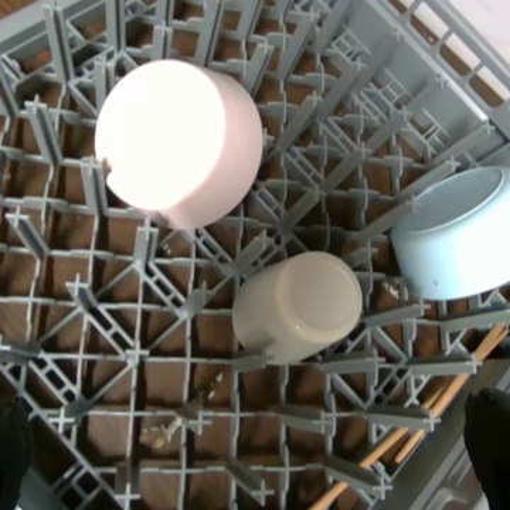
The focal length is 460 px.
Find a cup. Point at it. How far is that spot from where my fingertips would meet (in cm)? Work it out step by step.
Where the fingertips would meet: pixel (237, 418), depth ≈ 9.5 cm
Cup: pixel (179, 128), depth ≈ 28.9 cm
Forward = object depth − fingertip depth = 28.9 − 9.5 = 19.4 cm
Right of the fingertips ≈ -3.8 cm
Down from the fingertips ≈ -11.4 cm
Distance = √(forward² + right² + down²) = √(19.4² + (-3.8)² + (-11.4)²) = 22.8 cm
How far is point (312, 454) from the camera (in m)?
0.356
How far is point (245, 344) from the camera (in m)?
0.335
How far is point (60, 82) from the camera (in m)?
0.389
